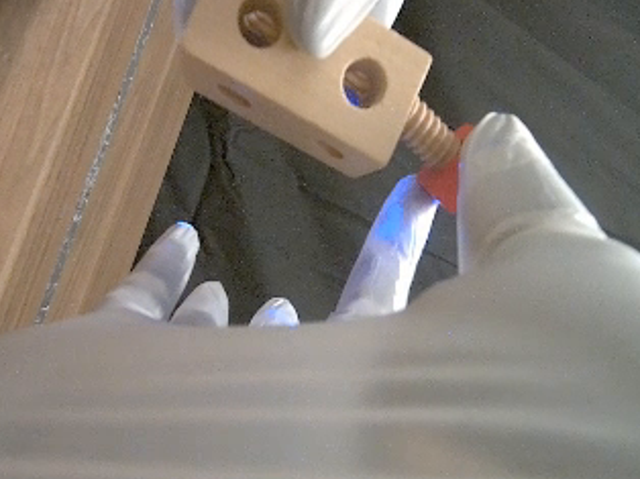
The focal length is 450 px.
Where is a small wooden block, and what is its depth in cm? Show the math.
Pixel: (284, 88)
Endpoints: (197, 1), (405, 118)
Size in the image = sqrt((405 - 197)^2 + (118 - 1)^2) = 239 px
Real size ≈ 5.9 cm
Depth = focal length * real size / size in the image = 450 * 5.9 / 239 = 11.1 cm
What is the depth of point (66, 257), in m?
0.34
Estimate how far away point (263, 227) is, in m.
0.63
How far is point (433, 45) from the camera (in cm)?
69.8
